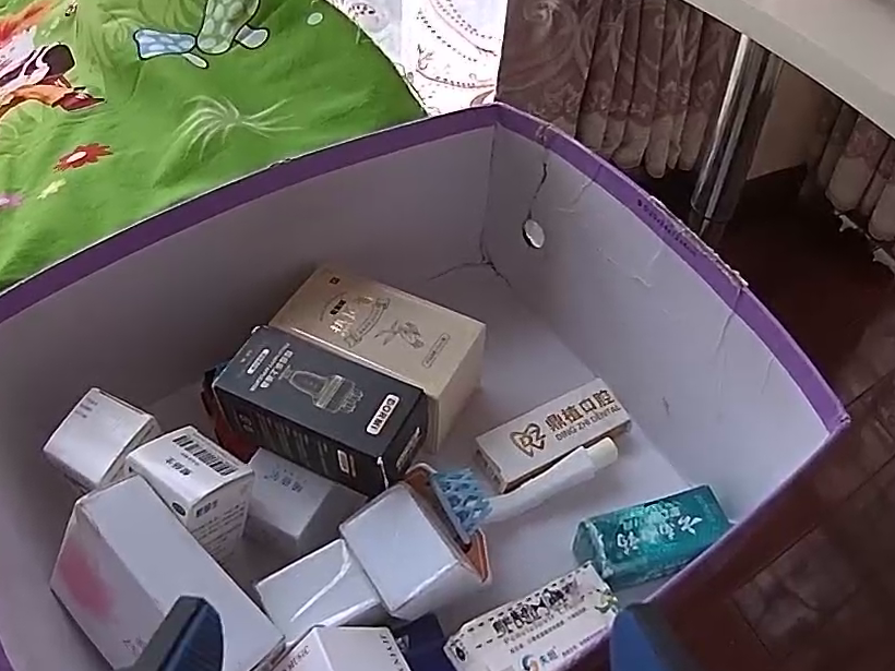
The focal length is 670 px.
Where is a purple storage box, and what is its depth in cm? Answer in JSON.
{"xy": [484, 211], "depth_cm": 38.5}
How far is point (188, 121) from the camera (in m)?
0.322
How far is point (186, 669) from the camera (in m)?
0.098
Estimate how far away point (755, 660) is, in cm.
79.9
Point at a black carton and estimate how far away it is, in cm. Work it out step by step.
Pixel: (326, 412)
Edges: (226, 366), (416, 453)
Size in pixels = √((416 − 226)² + (453 − 366)²) = 209 px
Actual size ≈ 8.9 cm
Depth = focal length × actual size / size in pixels = 670 × 8.9 / 209 = 28.5 cm
